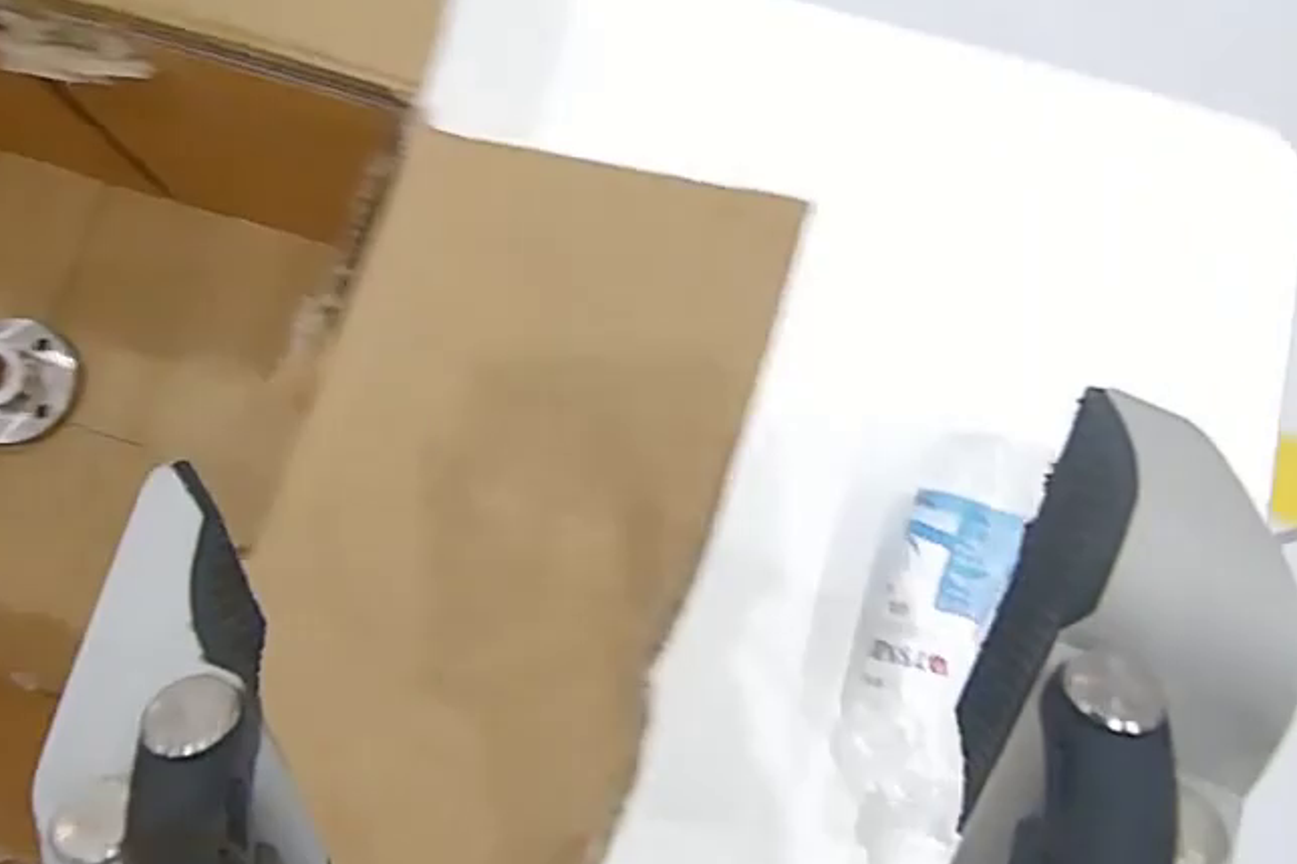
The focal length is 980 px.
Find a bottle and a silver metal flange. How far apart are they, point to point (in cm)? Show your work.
Bottle: at (937, 585), depth: about 38.0 cm
Silver metal flange: at (7, 385), depth: about 41.2 cm
Offset in the image plane: about 39.7 cm
Depth offset = 41.2 - 38.0 = 3.2 cm
Straight-line distance = sqrt(offset in the image plane^2 + depth offset^2) = sqrt(39.7^2 + 3.2^2) = 39.8 cm
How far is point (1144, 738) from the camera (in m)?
0.08
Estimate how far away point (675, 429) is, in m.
0.25
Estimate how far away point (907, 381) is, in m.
0.44
